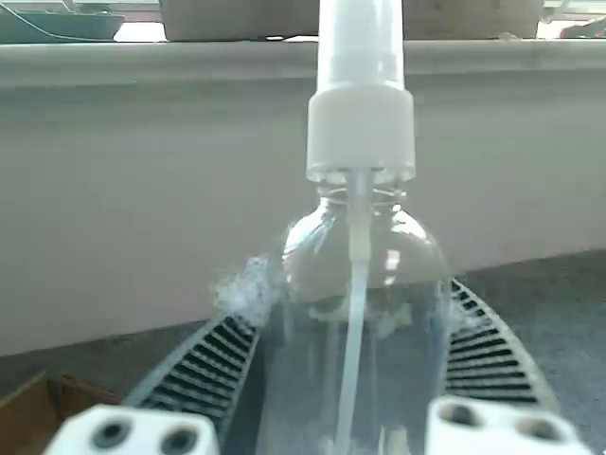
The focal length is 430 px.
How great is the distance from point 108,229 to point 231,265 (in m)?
0.12

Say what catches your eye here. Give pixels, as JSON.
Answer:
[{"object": "clear round-shouldered plastic bottle", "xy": [352, 283]}]

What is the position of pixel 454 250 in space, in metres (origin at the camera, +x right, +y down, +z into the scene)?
(0.183, 0.029, 0.518)

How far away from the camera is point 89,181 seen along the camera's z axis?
0.37m

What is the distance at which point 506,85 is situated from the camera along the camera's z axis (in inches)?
18.16

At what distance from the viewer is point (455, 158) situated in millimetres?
476

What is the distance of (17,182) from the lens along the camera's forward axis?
356 mm

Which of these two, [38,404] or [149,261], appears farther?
[149,261]

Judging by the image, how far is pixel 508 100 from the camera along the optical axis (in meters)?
0.47

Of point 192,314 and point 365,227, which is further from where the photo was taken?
point 192,314

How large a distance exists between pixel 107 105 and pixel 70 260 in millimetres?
142

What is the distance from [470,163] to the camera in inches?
19.05

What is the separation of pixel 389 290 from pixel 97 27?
34.3cm

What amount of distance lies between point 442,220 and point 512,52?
186 millimetres

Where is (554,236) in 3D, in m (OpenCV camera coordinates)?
(0.329, 0.013, 0.560)

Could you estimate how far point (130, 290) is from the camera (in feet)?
1.35

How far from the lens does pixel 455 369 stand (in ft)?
0.30

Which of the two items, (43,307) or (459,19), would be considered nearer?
(43,307)
